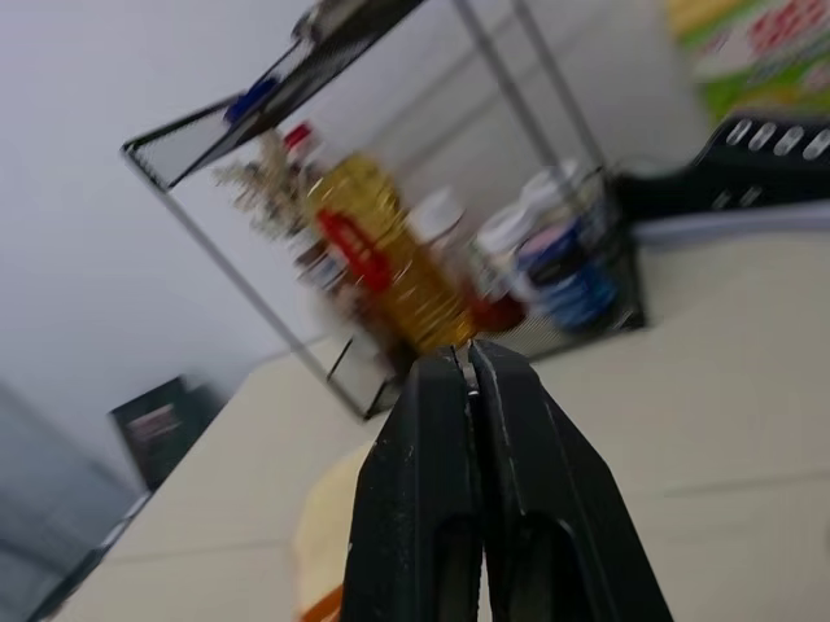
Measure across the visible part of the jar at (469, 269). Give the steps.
Physical span ≈ 15.0 cm
Edge pixels: (425, 200), (507, 329)
Span in pixels = sqrt((507 - 425)^2 + (329 - 200)^2) = 153 px
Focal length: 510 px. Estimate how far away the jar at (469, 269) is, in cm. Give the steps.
Distance = focal length * physical span / span in pixels = 510 * 15.0 / 153 = 50.0 cm
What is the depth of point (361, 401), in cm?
59.6
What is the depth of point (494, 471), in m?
0.07
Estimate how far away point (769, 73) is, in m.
0.39
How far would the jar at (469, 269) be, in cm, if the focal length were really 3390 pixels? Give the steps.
Distance = focal length * physical span / span in pixels = 3390 * 15.0 / 153 = 332.4 cm
